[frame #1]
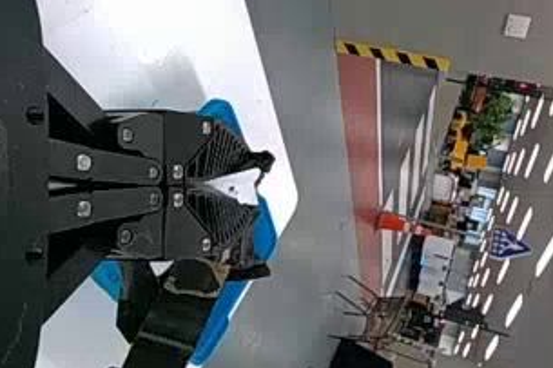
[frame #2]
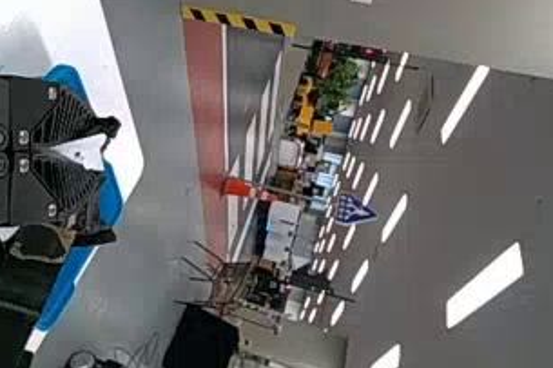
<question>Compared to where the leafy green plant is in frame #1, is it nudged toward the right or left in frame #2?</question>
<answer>left</answer>
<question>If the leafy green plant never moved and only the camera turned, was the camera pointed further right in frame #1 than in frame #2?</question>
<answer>no</answer>
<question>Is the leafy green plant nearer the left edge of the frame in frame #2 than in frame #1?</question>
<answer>yes</answer>
